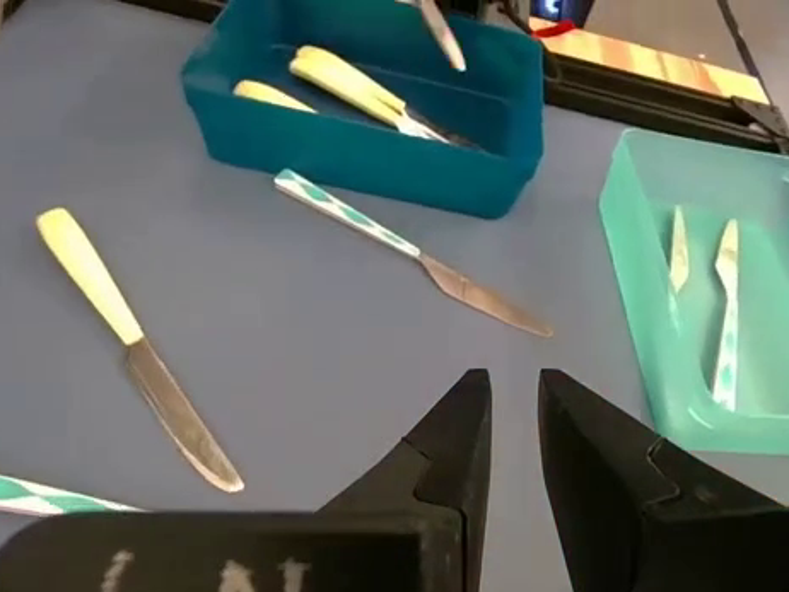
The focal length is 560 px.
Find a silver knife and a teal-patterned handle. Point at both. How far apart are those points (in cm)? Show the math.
Silver knife: at (60, 231), depth ≈ 33.5 cm
Teal-patterned handle: at (296, 186), depth ≈ 41.0 cm
Offset across the image ≈ 12.8 cm
Depth offset = 41.0 − 33.5 = 7.5 cm
Total distance = √(offset across the image² + depth offset²) = √(12.8² + 7.5²) = 14.8 cm
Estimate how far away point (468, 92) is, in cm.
54.0
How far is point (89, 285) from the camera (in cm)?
32.2
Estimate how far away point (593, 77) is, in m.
0.603
